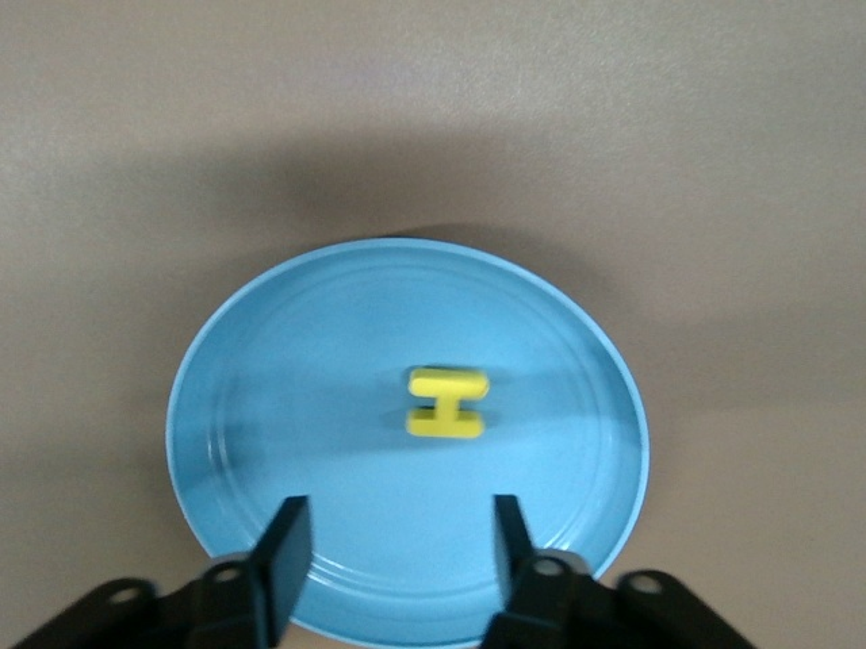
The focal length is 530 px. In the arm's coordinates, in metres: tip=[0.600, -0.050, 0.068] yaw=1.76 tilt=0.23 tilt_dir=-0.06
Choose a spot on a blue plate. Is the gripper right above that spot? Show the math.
Blue plate: pixel (271, 406)
Where the gripper would land: (416, 423)
Offset right in the image: about -0.065 m
Offset up in the image: about 0.002 m
Image right, in the arm's axes = (cos(yaw), sin(yaw)) = (cos(1.76), sin(1.76)) = (-0.188, 0.982)
Image up, in the arm's axes = (-sin(yaw), cos(yaw)) = (-0.982, -0.188)
Move = offset right * image right + offset up * image up = -0.065 * (-0.188, 0.982) + 0.002 * (-0.982, -0.188) = (0.010, -0.064) m
New position = tip + move = (0.600, -0.050) + (0.010, -0.064) = (0.610, -0.114) m
Distance to move = sqrt(0.010^2 + (-0.064)^2) = 0.065 m
Lined up (within 0.02 m)? 0.065 >= 0.02, so no
